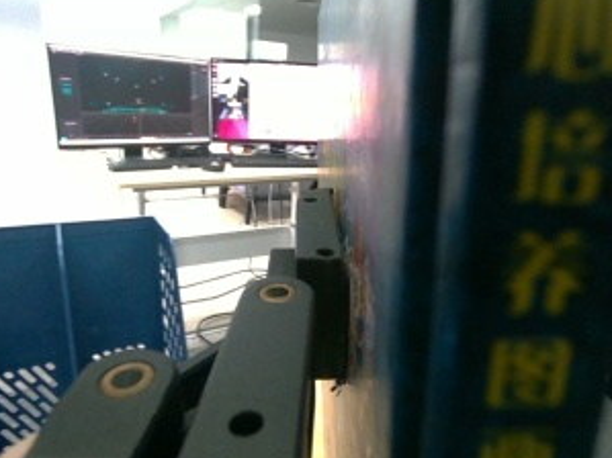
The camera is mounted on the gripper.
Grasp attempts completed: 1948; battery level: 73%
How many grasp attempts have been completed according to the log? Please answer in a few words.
1948 grasp attempts
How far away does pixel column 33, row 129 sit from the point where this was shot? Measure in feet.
About 5.2 ft
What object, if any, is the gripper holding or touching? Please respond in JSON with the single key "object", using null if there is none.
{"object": "dark blue book with yellow characters"}
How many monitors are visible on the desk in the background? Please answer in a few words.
Two monitors
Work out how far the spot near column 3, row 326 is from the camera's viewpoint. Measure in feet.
About 1.3 ft
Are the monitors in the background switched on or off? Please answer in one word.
On
